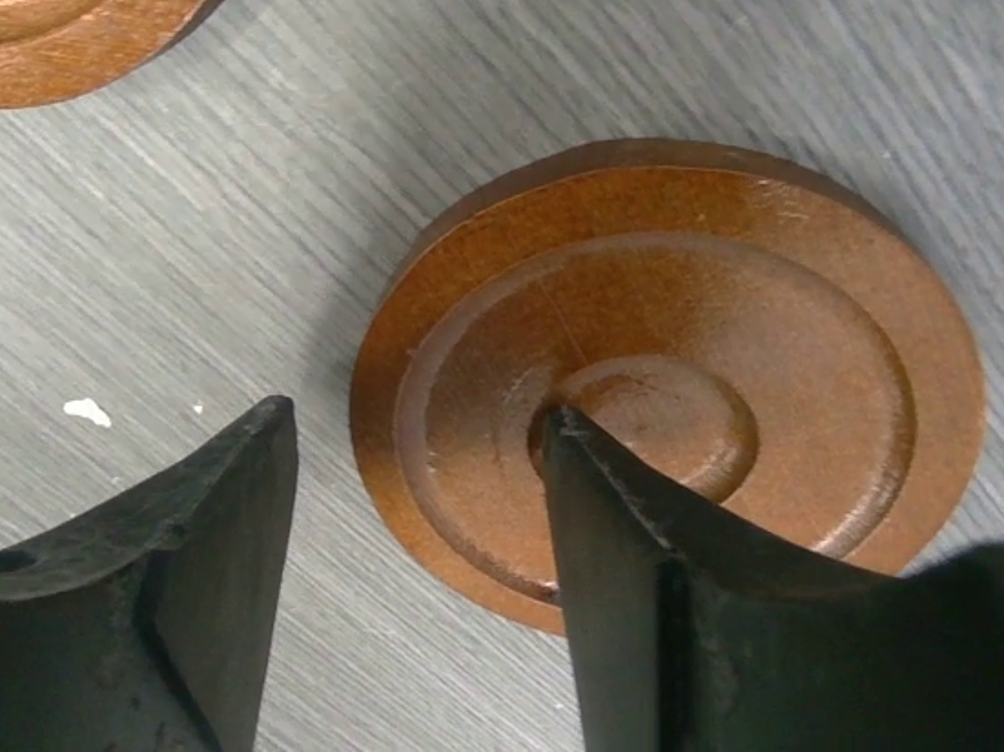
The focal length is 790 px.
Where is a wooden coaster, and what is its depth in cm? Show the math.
Location: (660, 283)
Edge pixels: (353, 427), (962, 318)
Size in pixels = sqrt((962 - 353)^2 + (427 - 318)^2) = 619 px
Physical size ≈ 10.2 cm
Depth = focal length * physical size / size in pixels = 790 * 10.2 / 619 = 13.0 cm
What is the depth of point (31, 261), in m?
0.154
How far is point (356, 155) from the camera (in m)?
0.132
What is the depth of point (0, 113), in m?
0.138
